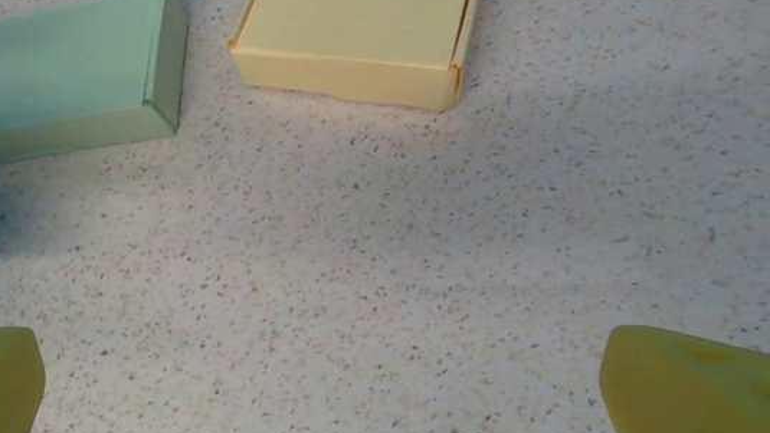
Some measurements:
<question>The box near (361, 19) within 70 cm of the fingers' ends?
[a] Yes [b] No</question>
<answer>a</answer>
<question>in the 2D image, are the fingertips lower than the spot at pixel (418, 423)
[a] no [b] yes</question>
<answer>a</answer>
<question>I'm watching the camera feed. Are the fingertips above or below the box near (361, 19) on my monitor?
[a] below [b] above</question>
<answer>a</answer>
